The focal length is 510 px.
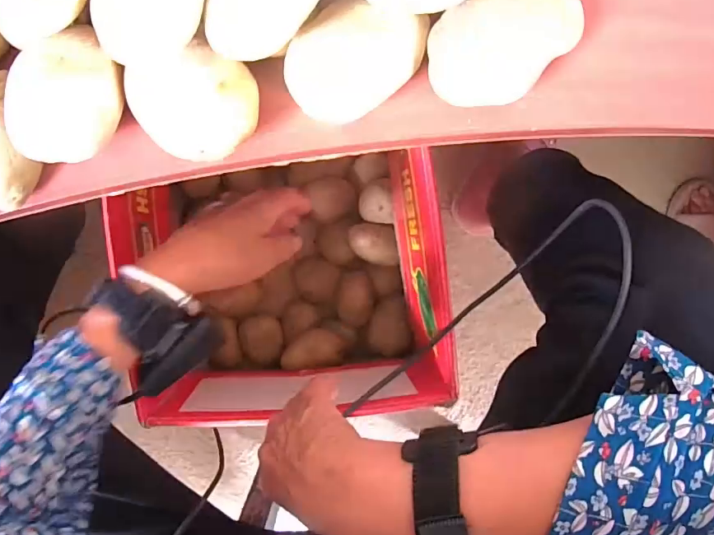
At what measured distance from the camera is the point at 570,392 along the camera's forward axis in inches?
9.91

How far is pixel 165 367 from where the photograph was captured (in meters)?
0.319

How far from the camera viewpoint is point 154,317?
284 mm

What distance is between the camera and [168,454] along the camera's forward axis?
0.738m

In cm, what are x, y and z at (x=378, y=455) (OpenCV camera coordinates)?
(1.1, 8.6, 22.2)

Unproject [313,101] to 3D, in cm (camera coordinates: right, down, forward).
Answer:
(-1.8, -7.3, 21.2)

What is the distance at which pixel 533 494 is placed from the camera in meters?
0.190

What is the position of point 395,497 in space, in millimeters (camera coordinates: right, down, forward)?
(18, 101, 206)

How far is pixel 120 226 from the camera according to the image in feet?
1.313

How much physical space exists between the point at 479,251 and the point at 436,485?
461 millimetres

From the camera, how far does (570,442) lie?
0.624ft

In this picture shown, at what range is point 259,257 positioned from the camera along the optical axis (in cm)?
33.7

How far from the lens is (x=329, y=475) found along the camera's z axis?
0.227m
